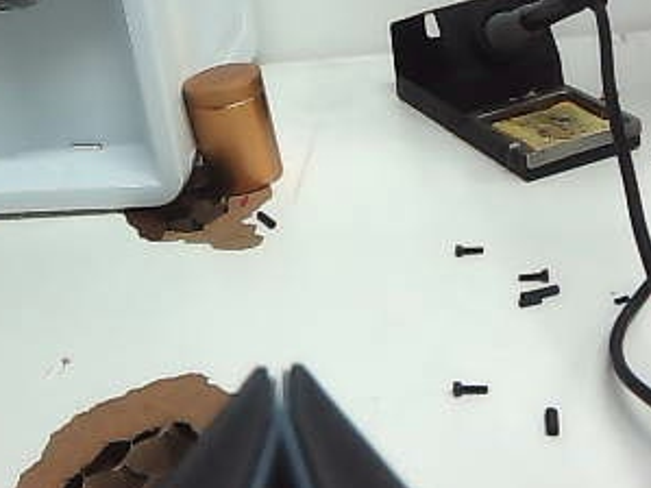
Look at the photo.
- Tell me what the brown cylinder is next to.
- The brown cylinder is next to the pale plastic bin.
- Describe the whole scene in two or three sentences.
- A white work surface holds several small black screws, a brown cylinder, and a black stand with a yellowish sponge and a black cable. Part of a pale plastic bin is at the upper left, and there are ragged brown patches on the surface. Two dark gripper fingers reach in from the bottom edge.
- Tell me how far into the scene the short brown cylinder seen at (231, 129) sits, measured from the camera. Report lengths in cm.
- 55.5 cm
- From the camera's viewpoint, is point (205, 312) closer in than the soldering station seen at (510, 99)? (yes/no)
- Yes
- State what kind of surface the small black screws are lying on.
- They are lying on a white, flat surface.
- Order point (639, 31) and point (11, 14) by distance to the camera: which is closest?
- Point (11, 14)
